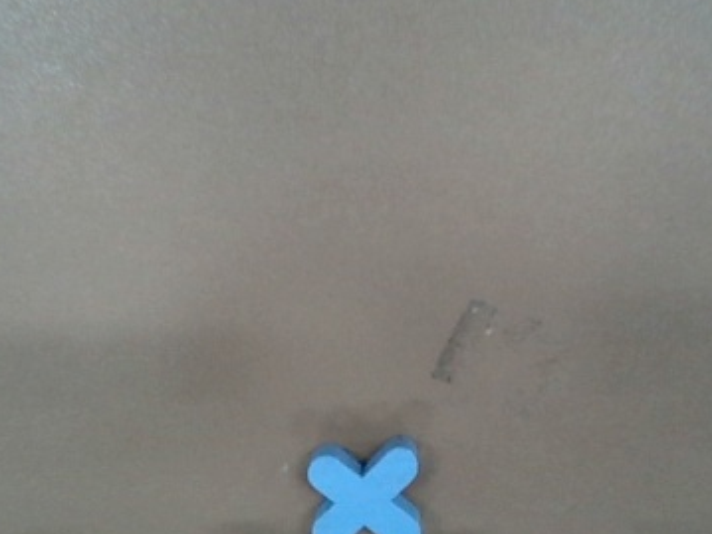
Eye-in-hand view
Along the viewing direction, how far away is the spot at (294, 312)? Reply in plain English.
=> Maybe 0.168 metres.
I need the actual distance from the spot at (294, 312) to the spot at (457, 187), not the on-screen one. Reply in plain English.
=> The distance is about 0.044 metres.
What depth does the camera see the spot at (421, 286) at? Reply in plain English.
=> It's roughly 0.166 metres from the lens.
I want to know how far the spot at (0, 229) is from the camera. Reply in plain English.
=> About 0.169 metres from the camera.
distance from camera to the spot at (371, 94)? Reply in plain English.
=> 0.163 metres from the camera.
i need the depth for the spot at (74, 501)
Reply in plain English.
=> The spot at (74, 501) sits about 0.174 metres away.
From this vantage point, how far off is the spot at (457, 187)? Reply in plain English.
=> That's 0.164 metres.
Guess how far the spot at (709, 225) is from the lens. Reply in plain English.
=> Close to 0.163 metres.
